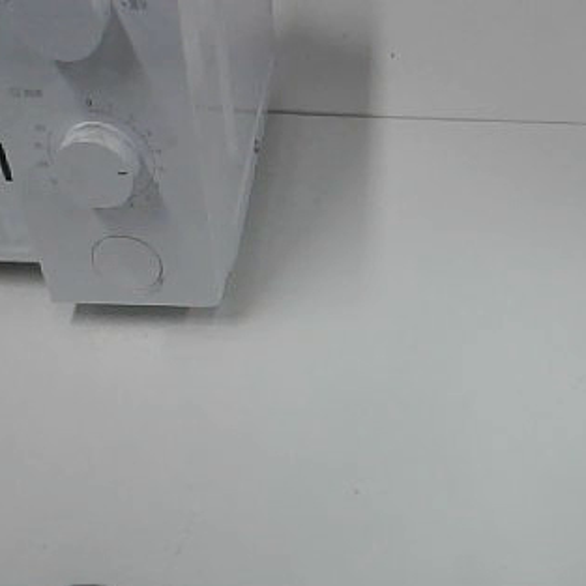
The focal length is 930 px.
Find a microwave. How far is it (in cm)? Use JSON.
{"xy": [66, 135], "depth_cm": 43.8}
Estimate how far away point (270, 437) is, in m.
0.47
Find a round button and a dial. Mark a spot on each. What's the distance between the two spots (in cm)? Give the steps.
Round button: at (128, 263), depth: about 49.4 cm
Dial: at (100, 169), depth: about 43.7 cm
Difference in the image plane: about 3.4 cm
Depth difference = 49.4 - 43.7 = 5.7 cm
Straight-line distance = sqrt(difference in the image plane^2 + depth difference^2) = sqrt(3.4^2 + 5.7^2) = 6.6 cm
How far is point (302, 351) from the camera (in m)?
0.52
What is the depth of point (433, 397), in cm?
49.4
